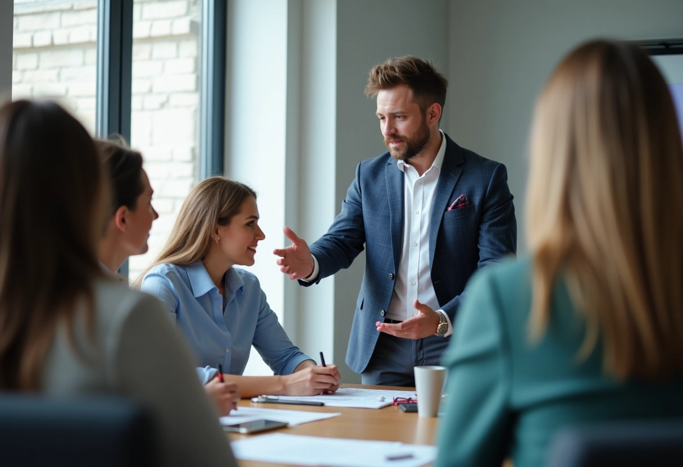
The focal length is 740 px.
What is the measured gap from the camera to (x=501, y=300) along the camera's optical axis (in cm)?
91

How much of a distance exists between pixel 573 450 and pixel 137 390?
55cm

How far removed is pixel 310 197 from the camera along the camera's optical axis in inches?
152

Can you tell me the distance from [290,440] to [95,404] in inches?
31.7

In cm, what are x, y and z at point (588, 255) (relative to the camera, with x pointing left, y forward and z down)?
(-29, 87, 3)

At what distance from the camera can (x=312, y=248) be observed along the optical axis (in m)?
2.98

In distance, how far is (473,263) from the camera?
2885mm

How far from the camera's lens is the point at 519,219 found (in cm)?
481

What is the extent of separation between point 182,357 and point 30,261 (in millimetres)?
251

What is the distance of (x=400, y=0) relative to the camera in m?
4.38

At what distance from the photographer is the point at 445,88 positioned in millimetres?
3242

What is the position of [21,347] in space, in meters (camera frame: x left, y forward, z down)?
(0.44, 1.01, 0.15)

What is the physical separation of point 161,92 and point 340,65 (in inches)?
36.1

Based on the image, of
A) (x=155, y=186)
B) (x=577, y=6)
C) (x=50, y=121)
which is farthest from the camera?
(x=577, y=6)

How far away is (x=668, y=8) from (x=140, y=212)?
3.72 m

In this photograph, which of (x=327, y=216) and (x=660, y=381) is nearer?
(x=660, y=381)

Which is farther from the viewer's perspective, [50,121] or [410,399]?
[410,399]

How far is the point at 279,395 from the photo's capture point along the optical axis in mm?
2205

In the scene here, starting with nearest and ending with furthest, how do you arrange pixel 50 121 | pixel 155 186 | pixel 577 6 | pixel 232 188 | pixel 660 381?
pixel 660 381, pixel 50 121, pixel 232 188, pixel 155 186, pixel 577 6

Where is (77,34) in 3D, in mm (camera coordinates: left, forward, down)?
(1095, 3066, -825)

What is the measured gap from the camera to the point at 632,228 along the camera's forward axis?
0.88m

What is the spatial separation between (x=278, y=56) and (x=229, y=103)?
38cm
